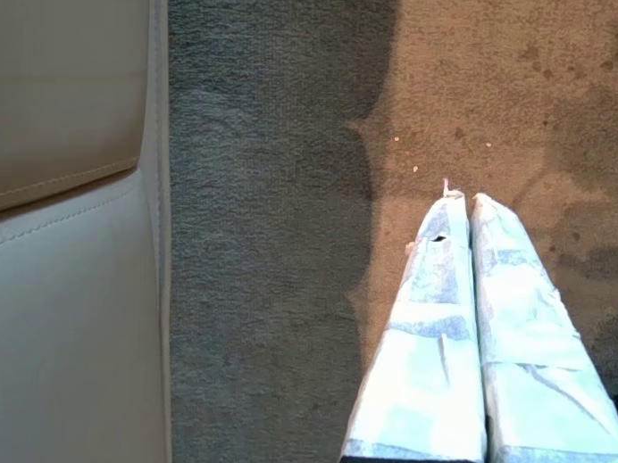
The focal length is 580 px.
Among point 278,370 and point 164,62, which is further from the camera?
point 278,370

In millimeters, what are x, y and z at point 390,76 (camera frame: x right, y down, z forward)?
(69, -130, 483)

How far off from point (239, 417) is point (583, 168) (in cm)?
41.1

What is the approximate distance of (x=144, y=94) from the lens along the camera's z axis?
0.348m

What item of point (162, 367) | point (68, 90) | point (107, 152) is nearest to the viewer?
point (68, 90)

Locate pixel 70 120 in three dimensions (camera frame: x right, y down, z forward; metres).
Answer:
(-0.101, -0.048, 0.275)

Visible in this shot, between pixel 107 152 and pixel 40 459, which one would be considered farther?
pixel 107 152

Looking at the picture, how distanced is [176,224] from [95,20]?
0.969 ft

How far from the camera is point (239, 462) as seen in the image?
2.027ft

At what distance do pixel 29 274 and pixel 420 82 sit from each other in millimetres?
332

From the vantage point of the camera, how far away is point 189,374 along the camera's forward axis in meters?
0.601

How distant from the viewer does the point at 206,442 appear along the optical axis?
2.028 feet

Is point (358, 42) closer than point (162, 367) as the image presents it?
No

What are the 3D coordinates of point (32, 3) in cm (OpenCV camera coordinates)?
(-9.6, -8.1, 22.8)

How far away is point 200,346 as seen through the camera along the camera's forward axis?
1.936ft

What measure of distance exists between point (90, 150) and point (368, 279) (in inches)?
11.71

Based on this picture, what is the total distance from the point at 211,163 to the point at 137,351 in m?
0.223

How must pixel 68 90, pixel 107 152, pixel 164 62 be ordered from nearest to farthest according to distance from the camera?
pixel 68 90 < pixel 107 152 < pixel 164 62

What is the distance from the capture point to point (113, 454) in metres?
0.338

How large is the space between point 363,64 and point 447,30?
74 millimetres

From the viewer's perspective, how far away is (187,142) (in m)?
0.535

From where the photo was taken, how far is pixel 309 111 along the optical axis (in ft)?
1.661

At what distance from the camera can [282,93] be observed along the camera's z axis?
0.507 m
